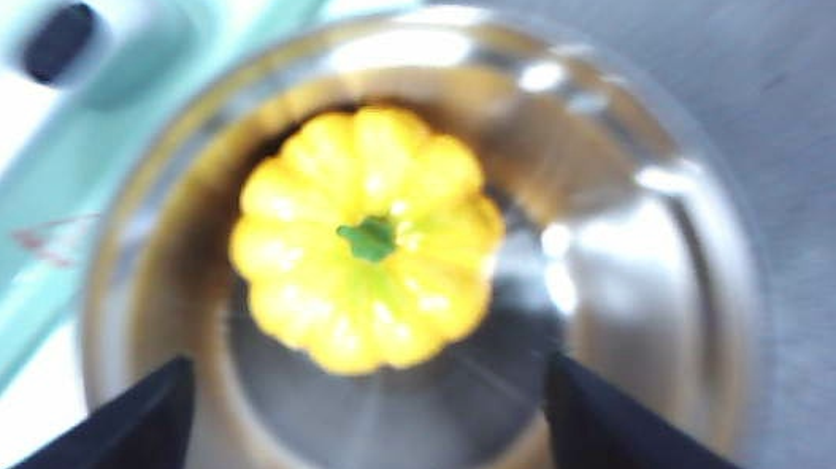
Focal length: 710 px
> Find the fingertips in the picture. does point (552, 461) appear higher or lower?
lower
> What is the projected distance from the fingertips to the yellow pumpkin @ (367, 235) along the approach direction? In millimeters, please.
69
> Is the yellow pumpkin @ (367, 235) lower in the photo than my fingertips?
no
